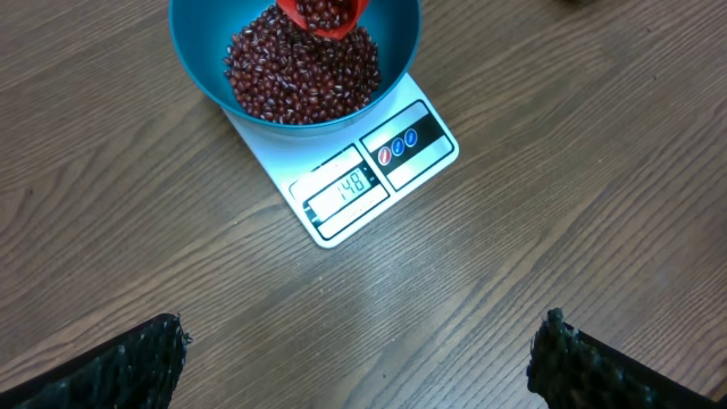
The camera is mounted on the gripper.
How far into the scene is pixel column 682, row 270, counting from the camera? Reply in plain English.
Answer: The camera sees pixel column 682, row 270 at a depth of 341 mm.
How far into the scene is pixel column 235, row 134, counting from the camera? Reply in plain English.
Answer: The camera sees pixel column 235, row 134 at a depth of 332 mm.
How far into the scene is pixel column 676, row 78, counting from the camera? Reply in plain English.
Answer: The camera sees pixel column 676, row 78 at a depth of 375 mm.
How far into the scene is pixel column 563, row 270, counting from the camera? Reply in plain English.
Answer: The camera sees pixel column 563, row 270 at a depth of 333 mm.
How far into the scene is pixel column 186, row 194, counting from the camera? Reply in plain English.
Answer: The camera sees pixel column 186, row 194 at a depth of 319 mm.
How far into the scene is pixel column 561, row 119, counting from the camera? Reply in plain English.
Answer: The camera sees pixel column 561, row 119 at a depth of 358 mm.
need distance pixel column 235, row 134 to pixel column 541, row 292
Reply in plain English.
Answer: distance from pixel column 235, row 134 to pixel column 541, row 292 is roughly 308 mm
